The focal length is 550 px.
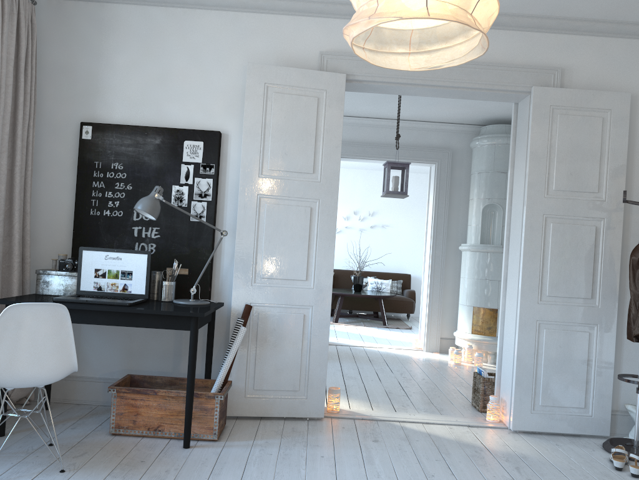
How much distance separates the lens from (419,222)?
427 inches

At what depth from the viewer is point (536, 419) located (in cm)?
374

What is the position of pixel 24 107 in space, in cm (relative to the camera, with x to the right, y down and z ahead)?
(-192, -93, 361)

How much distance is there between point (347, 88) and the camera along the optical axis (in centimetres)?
396

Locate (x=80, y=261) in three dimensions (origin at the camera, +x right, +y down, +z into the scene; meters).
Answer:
(-1.47, 0.07, 3.41)

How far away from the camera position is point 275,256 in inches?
145

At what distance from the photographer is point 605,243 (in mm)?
3744

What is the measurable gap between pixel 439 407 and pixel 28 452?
2810 mm

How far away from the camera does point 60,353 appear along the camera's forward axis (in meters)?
2.63

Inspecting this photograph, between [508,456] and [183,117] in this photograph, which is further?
[183,117]

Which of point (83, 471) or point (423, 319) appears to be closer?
point (83, 471)

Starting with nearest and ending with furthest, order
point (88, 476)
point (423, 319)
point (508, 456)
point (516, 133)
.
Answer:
point (88, 476)
point (508, 456)
point (516, 133)
point (423, 319)

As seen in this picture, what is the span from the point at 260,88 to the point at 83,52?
1279mm

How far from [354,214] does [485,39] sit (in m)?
9.66

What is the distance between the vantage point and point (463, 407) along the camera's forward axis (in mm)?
4307

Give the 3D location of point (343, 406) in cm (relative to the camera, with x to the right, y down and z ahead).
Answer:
(18, 116, 412)

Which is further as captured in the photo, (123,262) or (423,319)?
(423,319)

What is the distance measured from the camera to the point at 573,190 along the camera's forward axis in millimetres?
3745

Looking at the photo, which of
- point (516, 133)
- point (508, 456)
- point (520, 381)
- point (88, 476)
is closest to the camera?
point (88, 476)

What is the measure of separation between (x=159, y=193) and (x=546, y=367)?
2775mm

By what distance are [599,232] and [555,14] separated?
149cm

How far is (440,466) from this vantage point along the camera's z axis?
10.0 ft

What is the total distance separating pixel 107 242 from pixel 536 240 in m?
2.90
